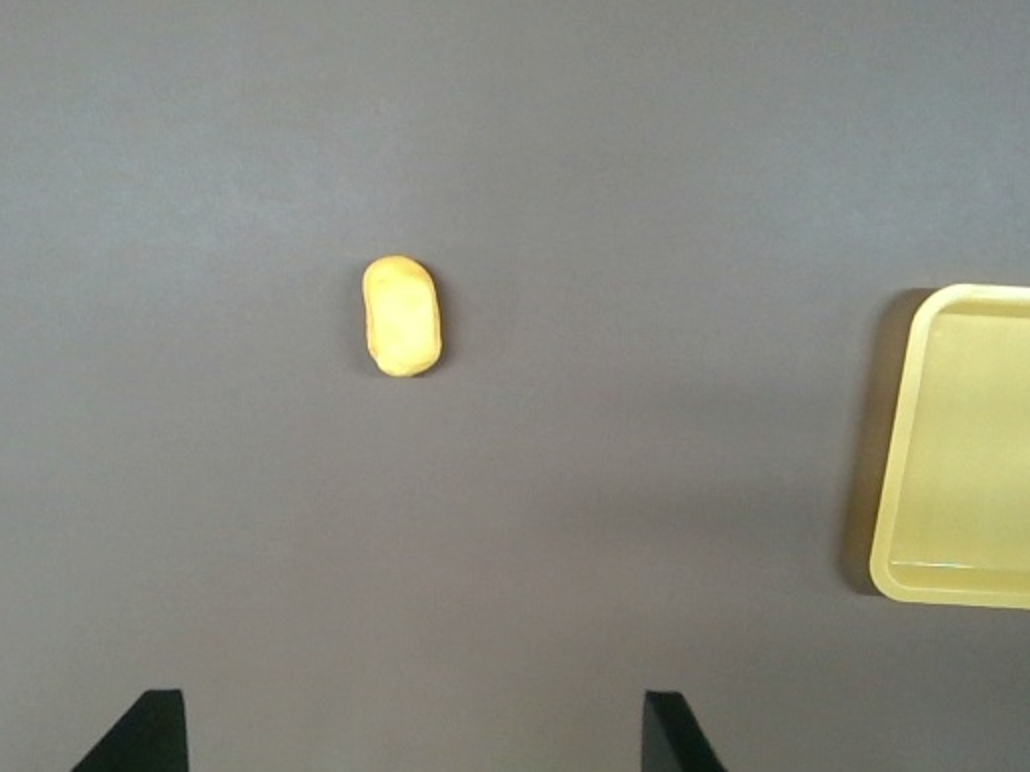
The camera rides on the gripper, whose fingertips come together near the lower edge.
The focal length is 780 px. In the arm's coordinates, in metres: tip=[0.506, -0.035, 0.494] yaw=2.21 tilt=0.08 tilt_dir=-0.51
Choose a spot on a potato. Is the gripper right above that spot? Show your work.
Potato: pixel (401, 317)
Where the gripper would land: (492, 455)
Gap right in the image ≈ -0.063 m
Gap up in the image ≈ 0.112 m
Image right, in the arm's axes = (cos(yaw), sin(yaw)) = (cos(2.21), sin(2.21)) = (-0.597, 0.803)
Image up, in the arm's axes = (-sin(yaw), cos(yaw)) = (-0.803, -0.597)
Move = gap right · image right + gap up · image up = -0.063 · (-0.597, 0.803) + 0.112 · (-0.803, -0.597) = (-0.052, -0.117) m
New position = tip + move = (0.506, -0.035) + (-0.052, -0.117) = (0.454, -0.152) m
Distance to move = √((-0.052)² + (-0.117)²) = 0.128 m
Lined up (within 0.02 m)? 0.128 ≥ 0.02, so no
